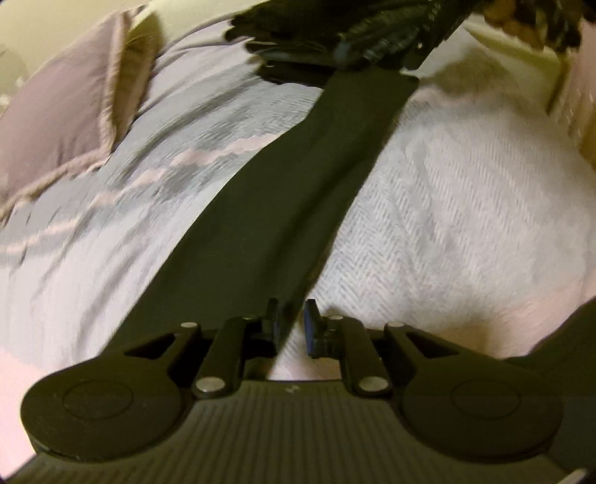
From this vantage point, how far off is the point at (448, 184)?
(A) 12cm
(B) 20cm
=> B
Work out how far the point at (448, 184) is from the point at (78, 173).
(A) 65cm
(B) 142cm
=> A
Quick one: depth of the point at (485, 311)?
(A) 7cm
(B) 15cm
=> B
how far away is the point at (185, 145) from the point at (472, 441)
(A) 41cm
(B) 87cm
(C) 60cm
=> A
